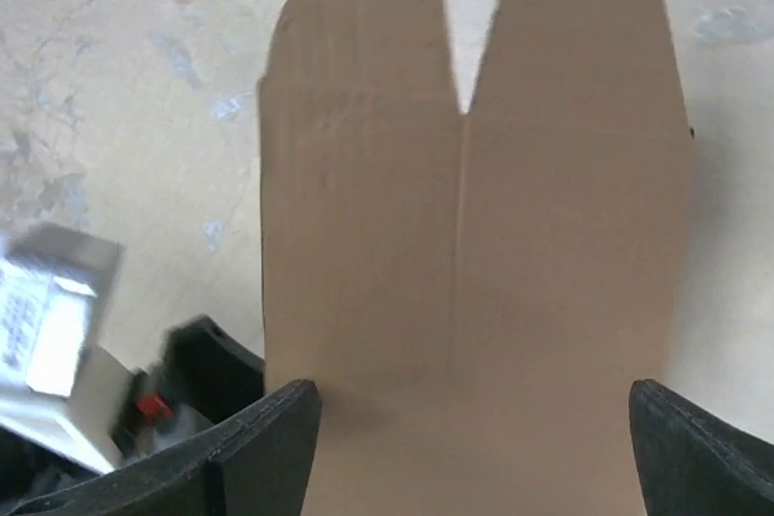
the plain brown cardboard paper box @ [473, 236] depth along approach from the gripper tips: 3.3 centimetres
